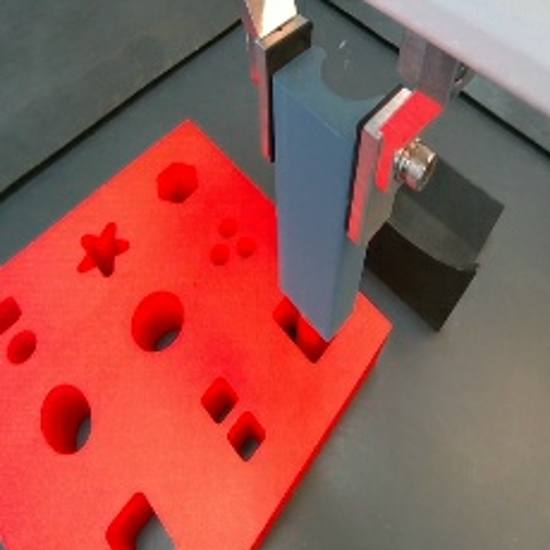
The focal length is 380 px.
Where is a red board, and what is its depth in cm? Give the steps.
Location: (209, 431)
Endpoints: (19, 256), (274, 516)
Apparent size = √((274 - 19)² + (516 - 256)²) = 364 px
True size ≈ 22.6 cm
Distance = focal length · true size / apparent size = 380 · 22.6 / 364 = 23.6 cm
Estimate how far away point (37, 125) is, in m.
0.36
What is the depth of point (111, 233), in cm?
29.2
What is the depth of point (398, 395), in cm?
29.4
